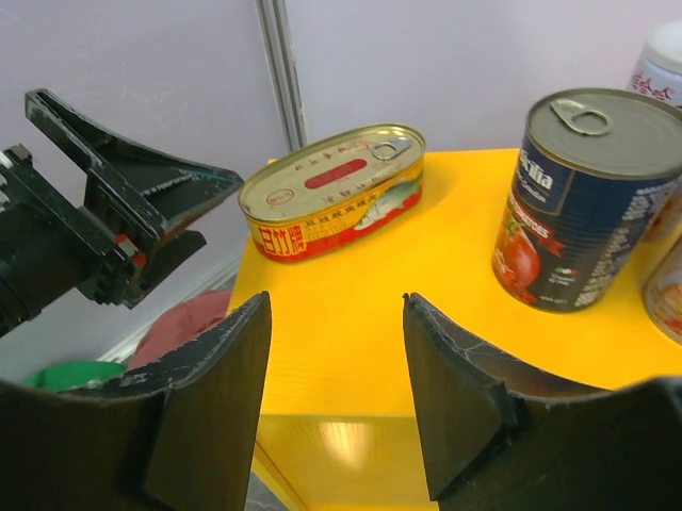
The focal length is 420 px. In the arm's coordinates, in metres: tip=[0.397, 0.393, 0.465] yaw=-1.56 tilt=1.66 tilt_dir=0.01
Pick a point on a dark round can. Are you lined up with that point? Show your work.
Dark round can: pixel (600, 164)
Where the gripper would land, going straight down: (351, 420)
Gap right in the image: about 0.117 m
Gap up in the image: about 0.064 m
Image right, in the arm's axes = (cos(yaw), sin(yaw)) = (cos(-1.56), sin(-1.56)) = (0.011, -1.000)
Image up, in the arm's axes = (-sin(yaw), cos(yaw)) = (1.000, 0.011)
Move = gap right * image right + gap up * image up = 0.117 * (0.011, -1.000) + 0.064 * (1.000, 0.011) = (0.065, -0.116) m
Goal = tip + move = (0.397, 0.393) + (0.065, -0.116) = (0.462, 0.277) m
Distance to move = sqrt(0.065^2 + (-0.116)^2) = 0.133 m
Lined up (within 0.02 m)? 0.133 >= 0.02, so no
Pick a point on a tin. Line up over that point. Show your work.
Tin: pixel (325, 196)
Where the gripper would land, going straight down: (351, 420)
Gap right in the image: about -0.014 m
Gap up in the image: about 0.137 m
Image right, in the arm's axes = (cos(yaw), sin(yaw)) = (cos(-1.56), sin(-1.56)) = (0.011, -1.000)
Image up, in the arm's axes = (-sin(yaw), cos(yaw)) = (1.000, 0.011)
Move = gap right * image right + gap up * image up = -0.014 * (0.011, -1.000) + 0.137 * (1.000, 0.011) = (0.137, 0.016) m
Goal = tip + move = (0.397, 0.393) + (0.137, 0.016) = (0.534, 0.409) m
Distance to move = sqrt(0.137^2 + 0.016^2) = 0.138 m
Lined up already (within 0.02 m)? 0.138 >= 0.02, so no
